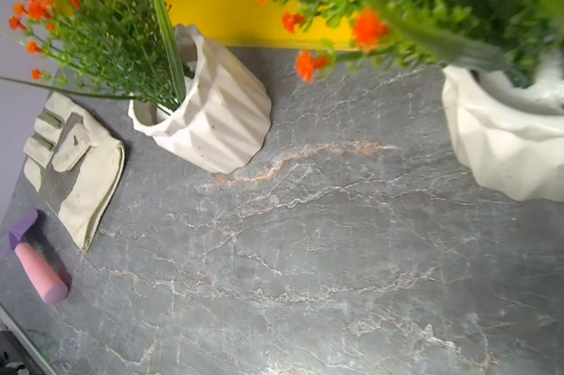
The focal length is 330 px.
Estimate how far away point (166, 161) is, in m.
0.34
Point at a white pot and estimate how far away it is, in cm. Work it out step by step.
Pixel: (215, 131)
Endpoints: (177, 155), (236, 58)
Span in the image = √((236 - 177)² + (155 - 58)²) = 114 px
Physical span ≈ 8.3 cm
Distance from the camera = focal length × physical span / span in the image = 330 × 8.3 / 114 = 24.0 cm
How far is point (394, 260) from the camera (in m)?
0.21
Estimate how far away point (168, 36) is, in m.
0.19
